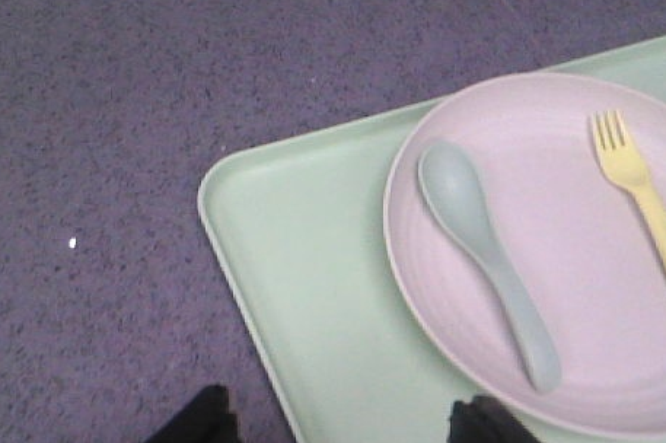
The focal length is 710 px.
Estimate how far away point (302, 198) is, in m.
0.397
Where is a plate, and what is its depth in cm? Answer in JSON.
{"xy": [593, 251], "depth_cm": 40.4}
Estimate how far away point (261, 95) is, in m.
0.432
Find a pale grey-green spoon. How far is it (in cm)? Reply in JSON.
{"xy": [491, 258], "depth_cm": 37.5}
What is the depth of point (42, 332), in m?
0.346
